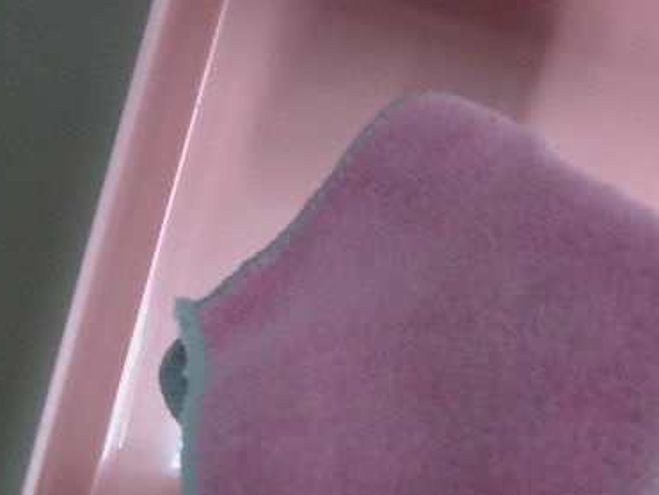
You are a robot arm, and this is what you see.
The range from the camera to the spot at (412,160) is 148 millimetres.
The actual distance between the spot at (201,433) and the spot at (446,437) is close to 40 millimetres.
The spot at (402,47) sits 340 millimetres from the camera.
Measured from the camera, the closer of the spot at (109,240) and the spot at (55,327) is the spot at (109,240).
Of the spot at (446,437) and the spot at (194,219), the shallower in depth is the spot at (446,437).
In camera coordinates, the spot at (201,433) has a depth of 136 millimetres.
